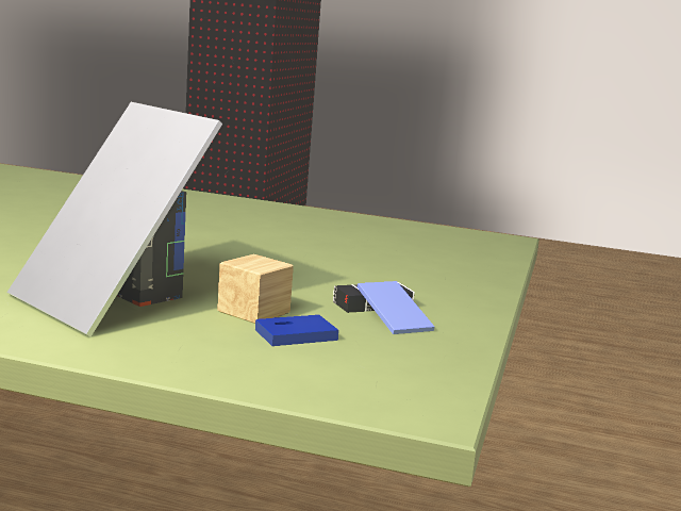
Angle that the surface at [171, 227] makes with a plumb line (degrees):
0°
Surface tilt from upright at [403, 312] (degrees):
75°
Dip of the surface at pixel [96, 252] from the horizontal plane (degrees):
53°
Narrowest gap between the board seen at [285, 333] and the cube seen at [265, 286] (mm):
12 millimeters
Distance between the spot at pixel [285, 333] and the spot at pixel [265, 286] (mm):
62 millimeters
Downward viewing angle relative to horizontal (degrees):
15°
